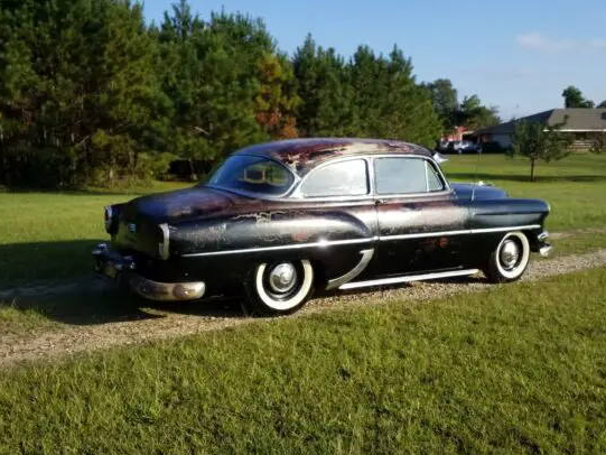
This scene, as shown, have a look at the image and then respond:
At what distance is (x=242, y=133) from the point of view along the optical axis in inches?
1059

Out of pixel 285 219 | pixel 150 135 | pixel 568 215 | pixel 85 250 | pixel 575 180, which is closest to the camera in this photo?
pixel 285 219

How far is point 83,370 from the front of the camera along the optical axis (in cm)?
407

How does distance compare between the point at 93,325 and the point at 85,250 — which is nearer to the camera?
the point at 93,325

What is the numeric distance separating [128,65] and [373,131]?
47.9 feet

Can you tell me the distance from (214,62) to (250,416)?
2455 centimetres

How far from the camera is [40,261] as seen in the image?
7.92m

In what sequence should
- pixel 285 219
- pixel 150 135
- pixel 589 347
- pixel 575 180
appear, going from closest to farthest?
1. pixel 589 347
2. pixel 285 219
3. pixel 150 135
4. pixel 575 180

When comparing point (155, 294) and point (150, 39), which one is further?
point (150, 39)

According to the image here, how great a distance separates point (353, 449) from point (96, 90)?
1033 inches

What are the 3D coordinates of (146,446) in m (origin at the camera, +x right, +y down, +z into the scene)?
(-0.76, 1.06, 3.09)

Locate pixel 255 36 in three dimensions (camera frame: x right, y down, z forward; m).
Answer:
(-3.02, -12.32, 41.36)

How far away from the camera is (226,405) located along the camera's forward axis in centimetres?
355

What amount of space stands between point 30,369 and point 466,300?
3.82m

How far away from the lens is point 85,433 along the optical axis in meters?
3.24

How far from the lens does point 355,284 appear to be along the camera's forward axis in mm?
5896

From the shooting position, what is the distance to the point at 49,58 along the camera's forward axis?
2515 centimetres

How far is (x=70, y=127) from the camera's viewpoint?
27172 mm

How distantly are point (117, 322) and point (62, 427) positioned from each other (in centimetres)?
213

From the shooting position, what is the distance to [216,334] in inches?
193

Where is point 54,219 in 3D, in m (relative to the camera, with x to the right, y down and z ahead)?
(-4.85, -0.16, 12.61)

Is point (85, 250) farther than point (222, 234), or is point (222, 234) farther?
point (85, 250)

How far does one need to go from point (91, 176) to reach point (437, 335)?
26025mm
